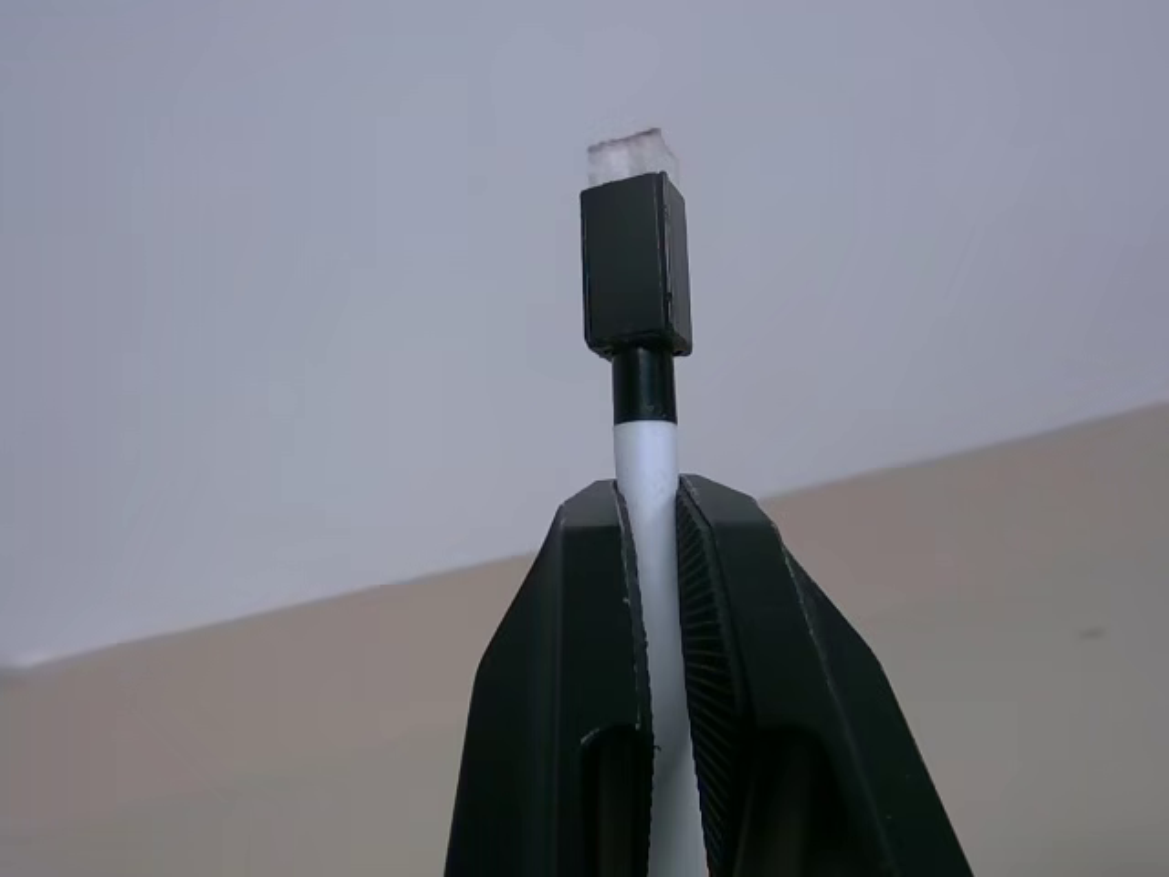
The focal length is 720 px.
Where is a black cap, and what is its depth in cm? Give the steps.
Location: (631, 218)
Edges: (583, 266), (687, 263)
Size in pixels = sqrt((687 - 583)**2 + (266 - 263)**2) = 104 px
Real size ~ 1.6 cm
Distance = focal length * real size / size in pixels = 720 * 1.6 / 104 = 11.1 cm
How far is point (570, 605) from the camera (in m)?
0.068
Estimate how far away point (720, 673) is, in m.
0.064
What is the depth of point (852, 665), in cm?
6.4
